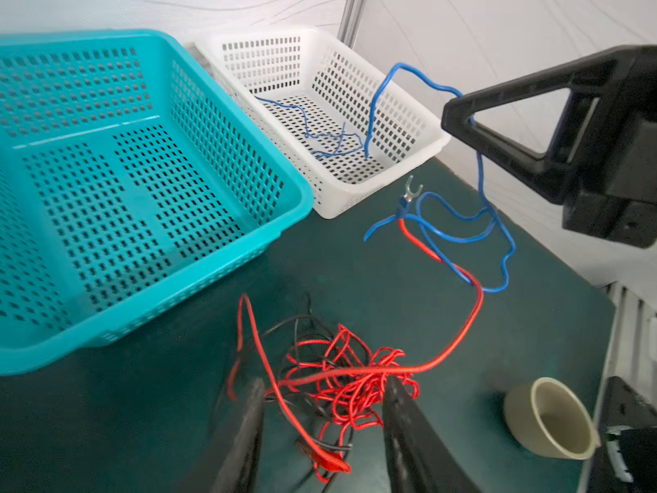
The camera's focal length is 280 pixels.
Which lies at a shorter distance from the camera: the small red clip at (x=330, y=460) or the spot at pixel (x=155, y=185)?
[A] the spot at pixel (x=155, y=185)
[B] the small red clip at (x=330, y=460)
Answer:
B
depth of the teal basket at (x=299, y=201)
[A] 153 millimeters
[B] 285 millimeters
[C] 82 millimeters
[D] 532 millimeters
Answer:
B
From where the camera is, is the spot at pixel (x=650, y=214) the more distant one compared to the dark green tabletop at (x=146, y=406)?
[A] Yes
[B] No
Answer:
B
